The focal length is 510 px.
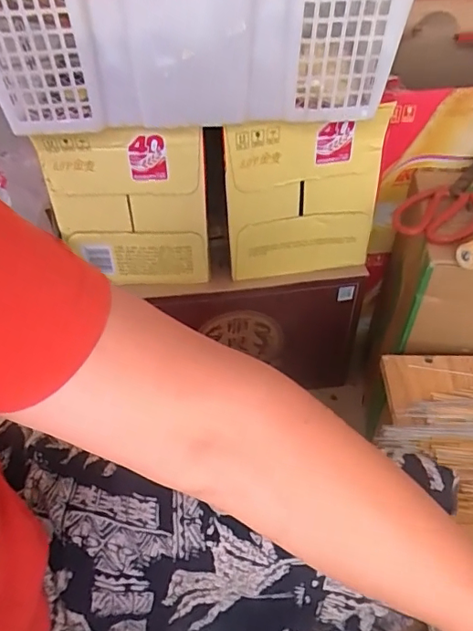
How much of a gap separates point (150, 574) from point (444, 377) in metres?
0.452

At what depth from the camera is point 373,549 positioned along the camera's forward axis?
271 mm

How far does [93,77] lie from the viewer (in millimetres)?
535

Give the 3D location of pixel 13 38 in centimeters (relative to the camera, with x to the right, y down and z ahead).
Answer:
(-21.8, -26.9, 49.6)

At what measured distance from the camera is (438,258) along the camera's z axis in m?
0.618

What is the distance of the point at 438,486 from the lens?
34.1cm

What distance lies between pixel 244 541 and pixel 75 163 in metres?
0.497

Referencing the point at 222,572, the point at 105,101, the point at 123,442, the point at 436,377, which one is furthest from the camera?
the point at 436,377

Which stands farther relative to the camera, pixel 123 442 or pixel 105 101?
pixel 105 101

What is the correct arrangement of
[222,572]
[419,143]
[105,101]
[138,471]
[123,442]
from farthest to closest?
[419,143], [105,101], [222,572], [138,471], [123,442]

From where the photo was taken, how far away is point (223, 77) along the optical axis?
21.11 inches

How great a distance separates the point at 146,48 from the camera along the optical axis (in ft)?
1.687

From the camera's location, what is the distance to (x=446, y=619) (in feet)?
0.902

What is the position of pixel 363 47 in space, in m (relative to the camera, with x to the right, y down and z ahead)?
(0.134, -0.284, 0.552)

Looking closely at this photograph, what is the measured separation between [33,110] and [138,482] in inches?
16.48

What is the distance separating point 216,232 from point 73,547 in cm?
61.2

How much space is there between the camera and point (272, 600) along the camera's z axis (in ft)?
1.173

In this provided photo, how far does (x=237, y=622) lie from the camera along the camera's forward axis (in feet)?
1.244

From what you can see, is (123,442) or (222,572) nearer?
(123,442)

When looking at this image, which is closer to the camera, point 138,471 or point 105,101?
point 138,471

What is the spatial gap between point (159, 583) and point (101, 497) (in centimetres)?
7.3

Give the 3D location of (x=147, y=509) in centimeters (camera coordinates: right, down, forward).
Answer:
(-6.3, 13.8, 35.9)

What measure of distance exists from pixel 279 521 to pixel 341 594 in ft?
0.337
